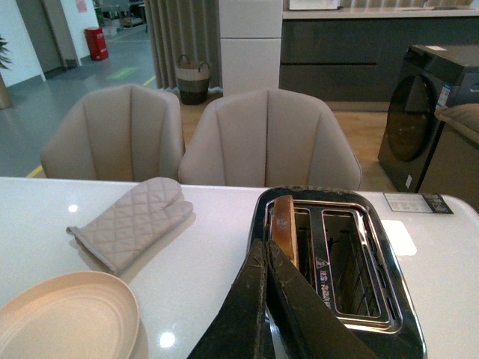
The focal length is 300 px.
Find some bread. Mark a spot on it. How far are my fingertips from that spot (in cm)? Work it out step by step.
Where the fingertips would meet: pixel (262, 249), depth ≈ 10.0 cm
Bread: pixel (283, 229), depth ≈ 29.9 cm
Forward = object depth - fingertip depth = 29.9 - 10.0 = 19.9 cm
Right of the fingertips ≈ 3.6 cm
Down from the fingertips ≈ 2.4 cm
Total distance = √(forward² + right² + down²) = √(19.9² + 3.6² + 2.4²) = 20.4 cm
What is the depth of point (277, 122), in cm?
87.1
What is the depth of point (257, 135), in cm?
87.8
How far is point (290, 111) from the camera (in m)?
0.864
